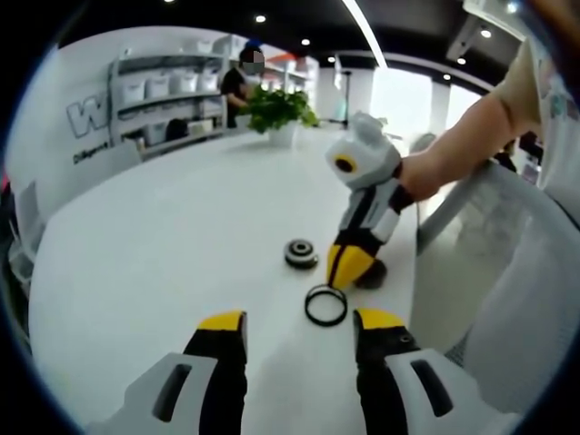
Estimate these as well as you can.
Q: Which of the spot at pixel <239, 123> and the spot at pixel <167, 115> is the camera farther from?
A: spot at pixel <167, 115>
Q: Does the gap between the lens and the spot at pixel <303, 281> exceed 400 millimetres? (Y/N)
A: N
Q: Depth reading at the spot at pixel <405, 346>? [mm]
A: 60
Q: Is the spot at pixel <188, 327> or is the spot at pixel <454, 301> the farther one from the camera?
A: spot at pixel <454, 301>
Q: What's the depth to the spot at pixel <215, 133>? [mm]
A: 2186
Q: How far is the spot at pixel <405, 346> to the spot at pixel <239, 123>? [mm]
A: 1510
